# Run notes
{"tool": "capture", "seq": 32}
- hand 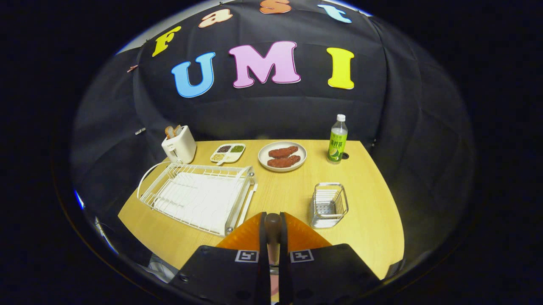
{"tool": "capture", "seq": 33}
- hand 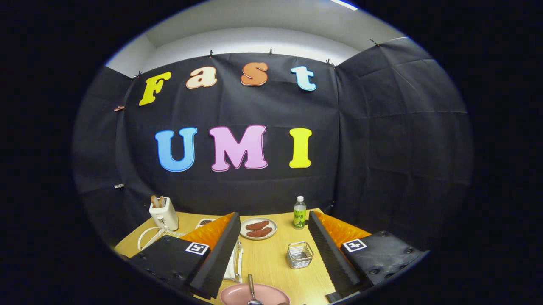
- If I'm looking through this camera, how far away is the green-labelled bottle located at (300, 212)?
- About 59.0 cm from the camera.
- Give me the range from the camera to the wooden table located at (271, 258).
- The camera is 40.9 cm from the wooden table located at (271, 258).
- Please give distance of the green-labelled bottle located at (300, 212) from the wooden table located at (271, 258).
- It's about 27.8 cm.
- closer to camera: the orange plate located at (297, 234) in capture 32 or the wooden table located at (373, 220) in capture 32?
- The nearer one is the orange plate.
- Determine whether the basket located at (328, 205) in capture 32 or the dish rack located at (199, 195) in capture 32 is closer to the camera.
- The nearer one is the basket.
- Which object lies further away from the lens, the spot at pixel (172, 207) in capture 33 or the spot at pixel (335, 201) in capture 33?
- The spot at pixel (335, 201) in capture 33 is more distant.
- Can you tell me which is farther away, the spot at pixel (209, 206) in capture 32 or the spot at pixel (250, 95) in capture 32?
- My answer is the spot at pixel (250, 95) in capture 32.
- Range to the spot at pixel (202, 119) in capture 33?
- I'd estimate 73.6 cm.
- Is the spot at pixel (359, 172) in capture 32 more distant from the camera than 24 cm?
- yes
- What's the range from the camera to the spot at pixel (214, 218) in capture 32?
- Estimated at 34.8 cm.
